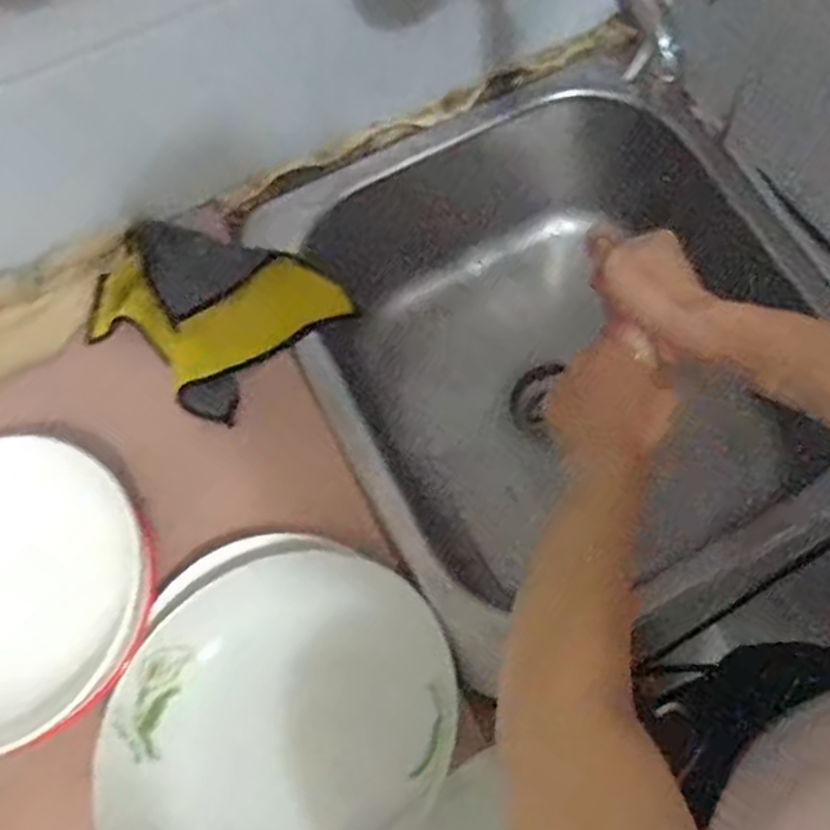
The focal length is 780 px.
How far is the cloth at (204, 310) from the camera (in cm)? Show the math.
Opposite edges: (125, 233), (290, 348)
Real size ≈ 14.5 cm
Size in the image = √((290 − 125)² + (348 − 233)²) = 201 px
Depth = focal length × real size ÷ size in the image = 780 × 14.5 ÷ 201 = 56.3 cm
